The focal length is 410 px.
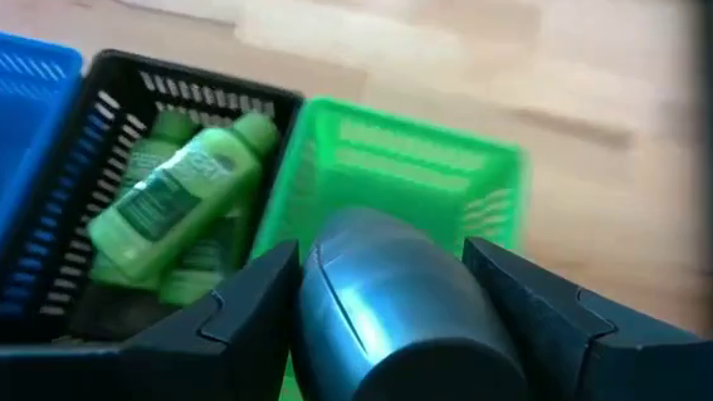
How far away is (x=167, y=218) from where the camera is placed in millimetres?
186

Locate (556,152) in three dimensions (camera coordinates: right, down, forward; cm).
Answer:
(13.3, -3.2, 27.2)

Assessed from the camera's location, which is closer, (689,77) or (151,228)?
(151,228)

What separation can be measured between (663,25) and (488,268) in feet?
1.092

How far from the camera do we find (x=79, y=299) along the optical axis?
0.720 feet

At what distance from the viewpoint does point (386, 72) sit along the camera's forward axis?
0.918 ft

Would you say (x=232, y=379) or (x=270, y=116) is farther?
(x=270, y=116)

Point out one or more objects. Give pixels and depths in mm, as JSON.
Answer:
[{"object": "grey tube", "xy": [397, 319], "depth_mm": 63}]

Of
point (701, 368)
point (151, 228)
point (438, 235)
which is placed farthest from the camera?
point (438, 235)

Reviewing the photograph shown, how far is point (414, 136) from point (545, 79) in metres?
0.136

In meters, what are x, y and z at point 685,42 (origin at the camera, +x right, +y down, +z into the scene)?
(0.248, -0.119, 0.305)

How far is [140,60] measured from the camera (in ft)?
0.686

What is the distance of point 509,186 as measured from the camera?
0.696ft

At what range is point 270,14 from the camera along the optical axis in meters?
0.286

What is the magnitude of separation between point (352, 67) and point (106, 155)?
0.161 meters

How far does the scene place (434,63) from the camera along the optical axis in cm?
28.5

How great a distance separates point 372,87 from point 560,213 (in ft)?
0.479

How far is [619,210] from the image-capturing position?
264 millimetres
